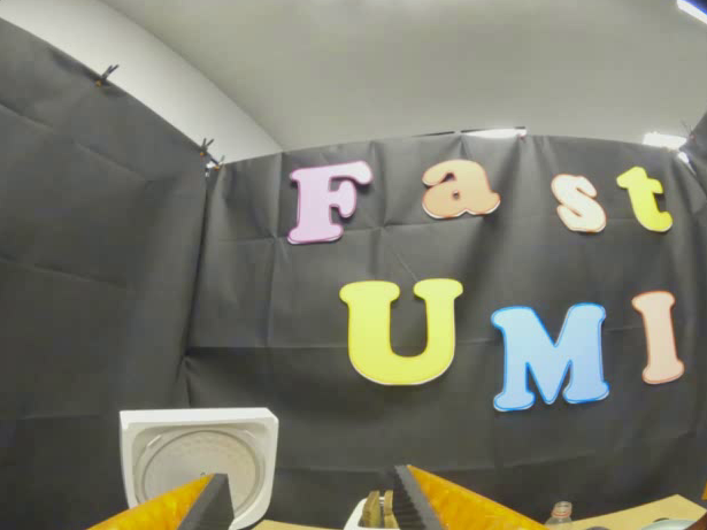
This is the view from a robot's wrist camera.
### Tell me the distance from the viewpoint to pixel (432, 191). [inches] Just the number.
44.9

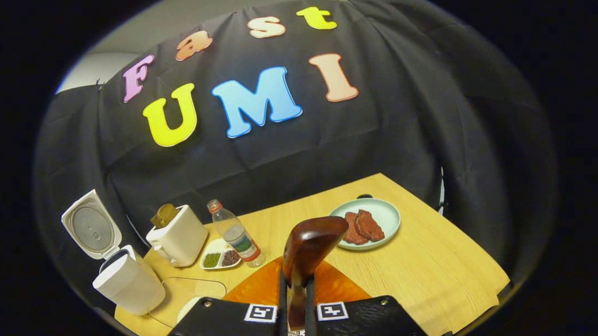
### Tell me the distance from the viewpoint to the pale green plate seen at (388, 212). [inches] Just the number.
16.6

